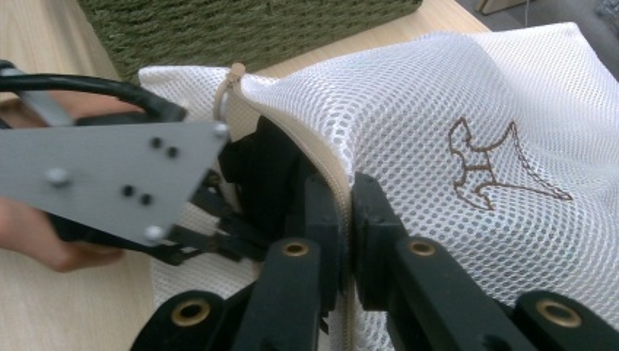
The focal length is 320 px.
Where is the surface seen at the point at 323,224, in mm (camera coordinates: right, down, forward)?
(4, 12, 78)

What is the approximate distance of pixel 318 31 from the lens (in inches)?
13.69

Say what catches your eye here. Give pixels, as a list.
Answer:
- black garment [266, 168]
- mesh bag [438, 95]

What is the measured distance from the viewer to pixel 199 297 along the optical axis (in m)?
0.061

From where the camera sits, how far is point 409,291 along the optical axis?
62mm

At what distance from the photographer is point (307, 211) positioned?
8.4 centimetres

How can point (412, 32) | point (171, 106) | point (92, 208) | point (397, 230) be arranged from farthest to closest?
point (412, 32) > point (171, 106) > point (92, 208) > point (397, 230)

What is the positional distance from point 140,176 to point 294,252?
0.078 metres

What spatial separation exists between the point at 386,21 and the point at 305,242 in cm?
39.1

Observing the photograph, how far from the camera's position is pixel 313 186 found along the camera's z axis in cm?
9.8

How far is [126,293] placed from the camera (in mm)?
228

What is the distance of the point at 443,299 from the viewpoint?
0.055 m

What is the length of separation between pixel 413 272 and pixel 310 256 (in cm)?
2.1

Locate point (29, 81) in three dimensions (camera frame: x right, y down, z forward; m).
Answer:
(-0.111, -0.037, 0.125)

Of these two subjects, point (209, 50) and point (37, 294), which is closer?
point (37, 294)

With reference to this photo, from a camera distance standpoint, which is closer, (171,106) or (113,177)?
(113,177)

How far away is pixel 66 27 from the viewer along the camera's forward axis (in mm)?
354

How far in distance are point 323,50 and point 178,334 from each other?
0.360 metres
